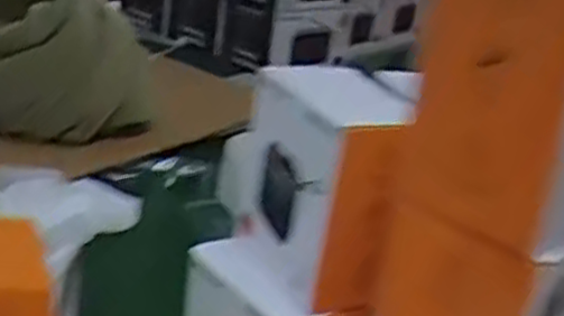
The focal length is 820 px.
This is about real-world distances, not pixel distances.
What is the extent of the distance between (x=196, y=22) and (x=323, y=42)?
200mm

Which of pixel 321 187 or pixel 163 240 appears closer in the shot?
pixel 321 187

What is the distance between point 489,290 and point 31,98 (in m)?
0.646

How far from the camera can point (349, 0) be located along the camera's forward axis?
133.9cm

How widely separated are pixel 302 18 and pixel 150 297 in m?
0.556

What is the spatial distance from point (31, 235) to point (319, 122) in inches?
6.53

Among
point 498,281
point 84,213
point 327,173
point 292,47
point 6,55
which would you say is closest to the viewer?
point 498,281

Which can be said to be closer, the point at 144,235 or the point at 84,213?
the point at 84,213

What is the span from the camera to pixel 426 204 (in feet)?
0.972

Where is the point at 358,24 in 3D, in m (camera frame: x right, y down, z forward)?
(0.126, -0.221, 1.365)

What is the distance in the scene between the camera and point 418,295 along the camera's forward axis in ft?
1.012

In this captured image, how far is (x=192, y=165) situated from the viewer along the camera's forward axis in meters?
0.848

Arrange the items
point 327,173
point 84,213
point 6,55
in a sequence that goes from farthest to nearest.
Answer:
point 6,55 → point 84,213 → point 327,173

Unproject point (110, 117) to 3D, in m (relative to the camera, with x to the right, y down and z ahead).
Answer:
(-0.184, -0.043, 0.903)

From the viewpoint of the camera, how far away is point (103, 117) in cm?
89.2

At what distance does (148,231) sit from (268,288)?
41.0cm

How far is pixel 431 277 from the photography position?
0.992 ft

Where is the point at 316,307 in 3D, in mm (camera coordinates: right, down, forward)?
(19, 81, 441)

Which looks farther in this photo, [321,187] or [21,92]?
[21,92]

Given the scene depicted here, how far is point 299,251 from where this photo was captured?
1.496 ft

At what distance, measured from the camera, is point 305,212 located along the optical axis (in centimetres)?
44.5

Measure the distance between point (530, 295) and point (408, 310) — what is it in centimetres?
5.2

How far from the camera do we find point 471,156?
28.0cm
